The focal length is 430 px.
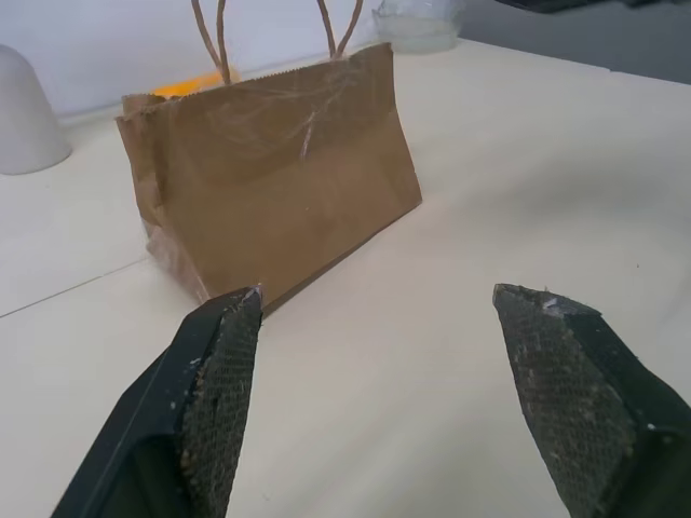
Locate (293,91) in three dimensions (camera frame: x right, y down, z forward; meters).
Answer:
(-0.032, -0.108, 0.267)

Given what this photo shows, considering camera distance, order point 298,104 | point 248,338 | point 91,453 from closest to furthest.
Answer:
point 91,453
point 248,338
point 298,104

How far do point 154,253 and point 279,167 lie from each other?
99 mm

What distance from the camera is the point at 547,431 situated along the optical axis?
78 millimetres

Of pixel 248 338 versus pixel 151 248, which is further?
pixel 151 248

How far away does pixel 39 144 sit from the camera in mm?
446

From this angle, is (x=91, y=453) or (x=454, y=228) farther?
(x=454, y=228)

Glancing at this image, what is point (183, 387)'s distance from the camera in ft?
0.20

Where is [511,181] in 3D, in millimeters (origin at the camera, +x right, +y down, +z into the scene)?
(144, -69, 367)

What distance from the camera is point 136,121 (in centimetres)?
21.2

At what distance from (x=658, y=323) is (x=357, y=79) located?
0.808 feet

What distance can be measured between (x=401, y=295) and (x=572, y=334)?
205 mm

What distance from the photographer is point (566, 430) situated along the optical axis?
0.237 feet

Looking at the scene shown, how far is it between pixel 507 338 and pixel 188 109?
0.20 m

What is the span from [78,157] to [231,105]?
33.2 cm

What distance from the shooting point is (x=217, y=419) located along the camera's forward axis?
6.9 cm

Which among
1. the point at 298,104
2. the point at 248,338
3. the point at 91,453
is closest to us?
the point at 91,453

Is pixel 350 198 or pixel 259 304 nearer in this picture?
pixel 259 304

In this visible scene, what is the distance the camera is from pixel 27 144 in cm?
44.0

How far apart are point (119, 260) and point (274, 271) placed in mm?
138

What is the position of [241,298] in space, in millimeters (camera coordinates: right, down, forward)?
(-22, 8, 91)

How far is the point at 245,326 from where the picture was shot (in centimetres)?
8.9

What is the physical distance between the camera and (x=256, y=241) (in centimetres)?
26.0
